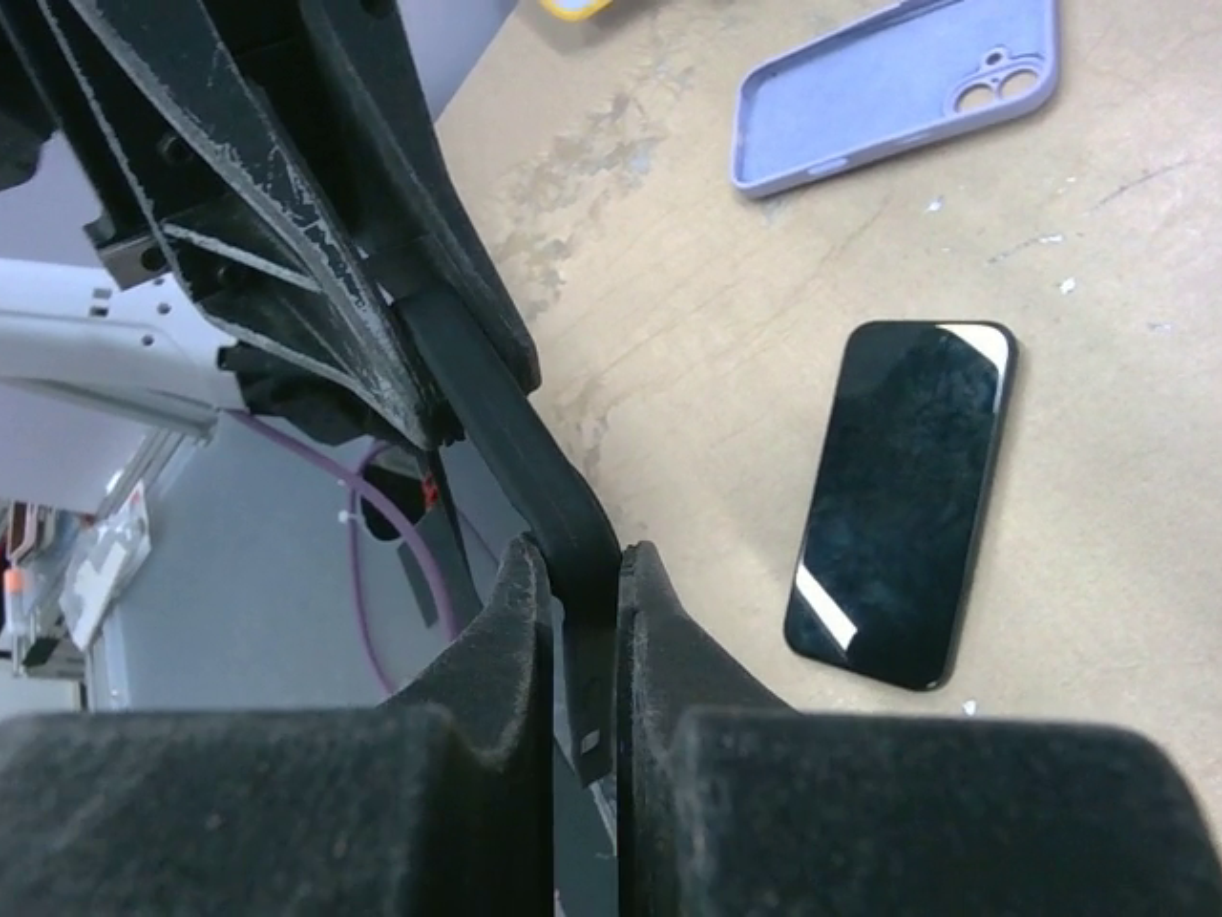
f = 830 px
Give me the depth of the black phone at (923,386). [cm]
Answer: 33.4 centimetres.
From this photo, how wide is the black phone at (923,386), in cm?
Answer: My estimate is 6.8 centimetres.
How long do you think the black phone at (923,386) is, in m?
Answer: I'd guess 0.144 metres.
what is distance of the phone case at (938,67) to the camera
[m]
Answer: About 0.370 metres from the camera.
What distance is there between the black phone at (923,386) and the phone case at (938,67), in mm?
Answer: I get 153 millimetres.
